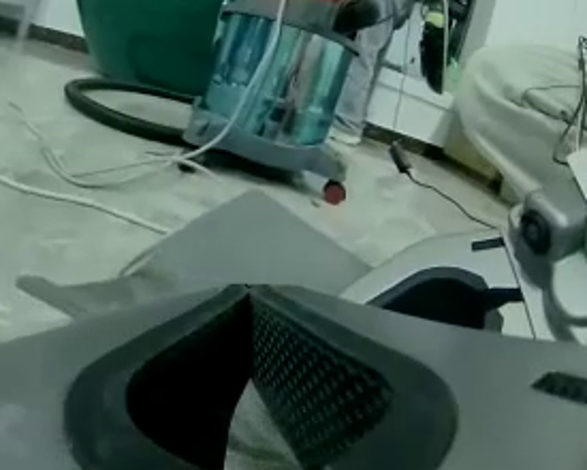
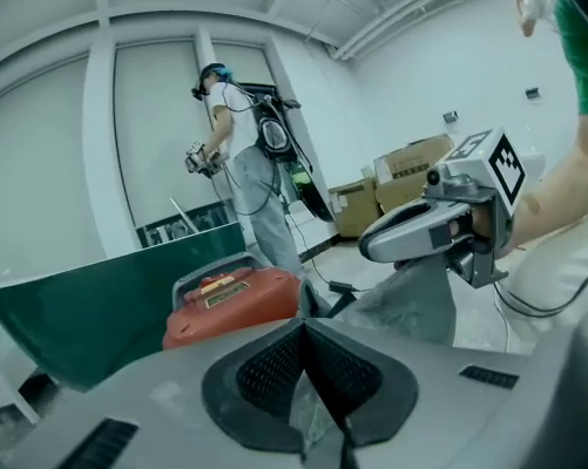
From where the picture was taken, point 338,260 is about 52.7 inches away.
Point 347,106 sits 79.2 inches from the camera.
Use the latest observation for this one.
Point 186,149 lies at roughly 48.0 inches from the camera.
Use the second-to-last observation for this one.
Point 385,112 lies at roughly 71.5 inches from the camera.
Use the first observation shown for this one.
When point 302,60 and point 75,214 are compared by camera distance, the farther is point 302,60.
